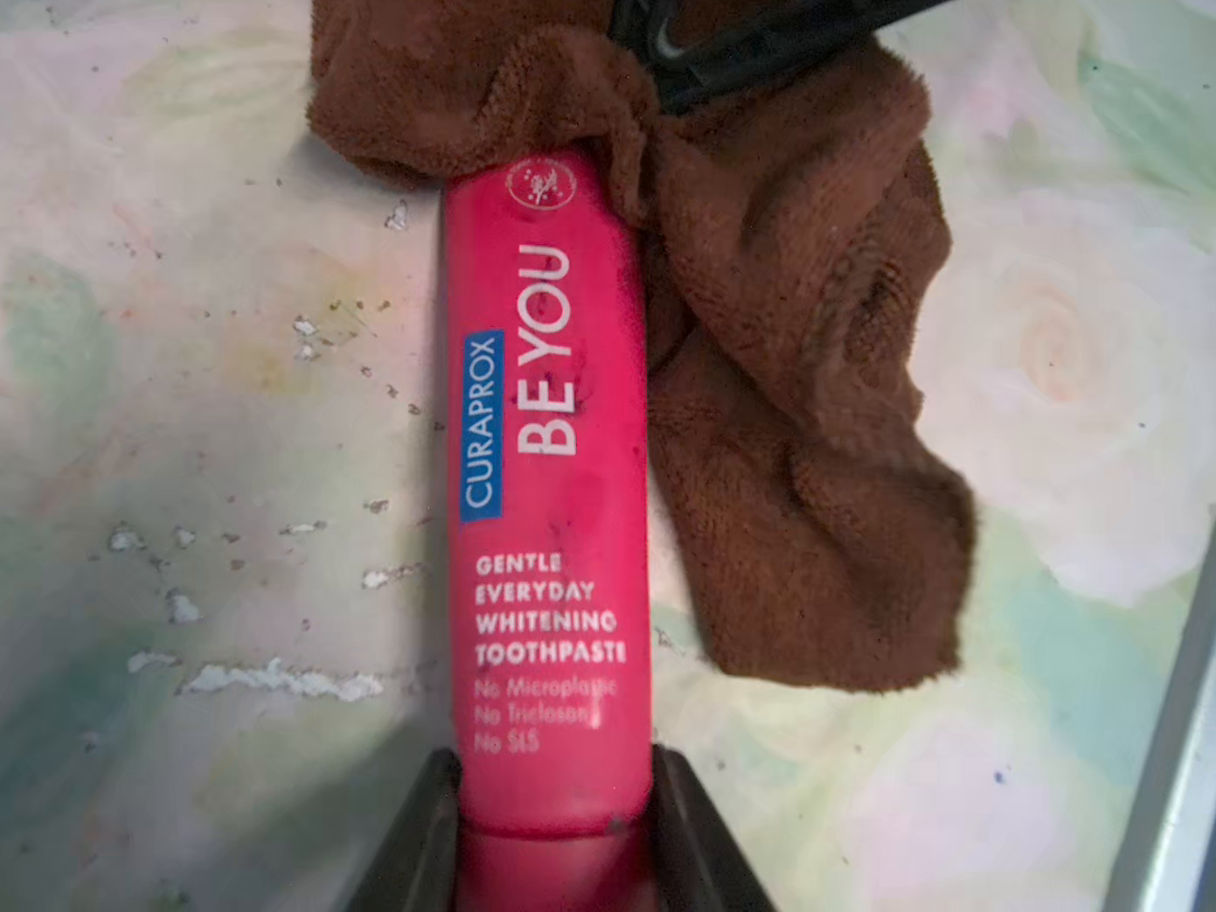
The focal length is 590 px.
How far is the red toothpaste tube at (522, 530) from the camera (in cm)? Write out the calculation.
Real span ≈ 3.0 cm
Edge pixels: (450, 532), (645, 528)
Apparent span = √((645 - 450)² + (532 - 528)²) = 195 px
Depth = focal length · real span / apparent span = 590 · 3.0 / 195 = 9.1 cm
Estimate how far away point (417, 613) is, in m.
0.10
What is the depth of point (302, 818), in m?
0.09
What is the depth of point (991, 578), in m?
0.12
